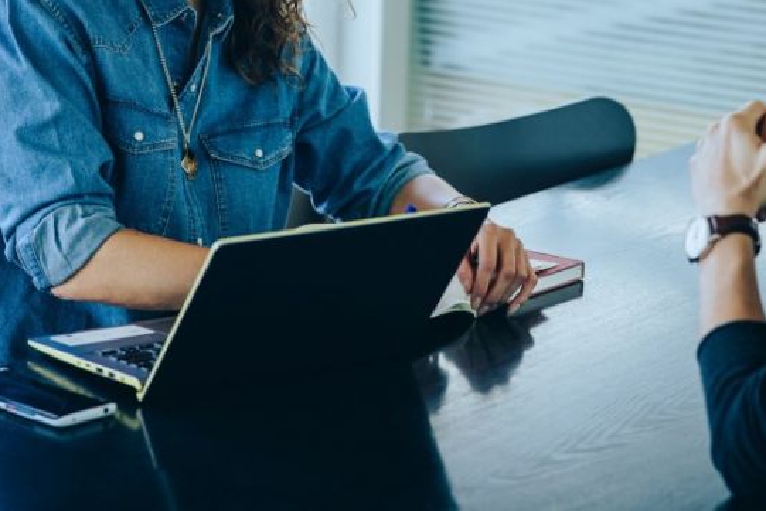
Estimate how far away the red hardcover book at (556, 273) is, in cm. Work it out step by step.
Endpoints: (530, 264), (584, 264)
Actual size ≈ 6.8 cm
Apparent size = 584 − 530 = 54 px
Focal length ≈ 1740 px
Depth = focal length × actual size ÷ apparent size = 1740 × 6.8 ÷ 54 = 219.1 cm
